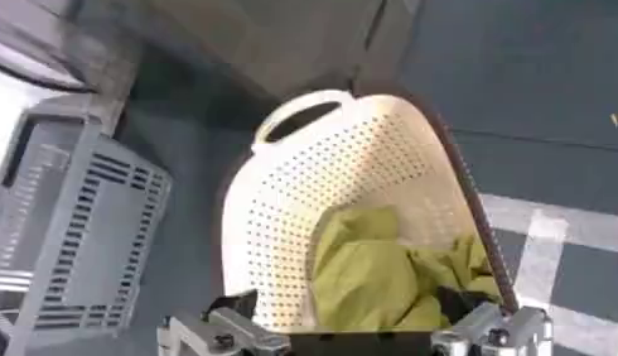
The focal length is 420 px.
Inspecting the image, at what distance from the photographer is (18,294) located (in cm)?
61.3

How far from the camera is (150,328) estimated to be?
2.039ft

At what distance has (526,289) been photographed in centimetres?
37.9

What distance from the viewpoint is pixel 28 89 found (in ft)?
2.39

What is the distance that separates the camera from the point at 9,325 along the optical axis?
0.54 meters

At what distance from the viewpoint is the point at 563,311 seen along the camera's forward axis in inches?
14.03

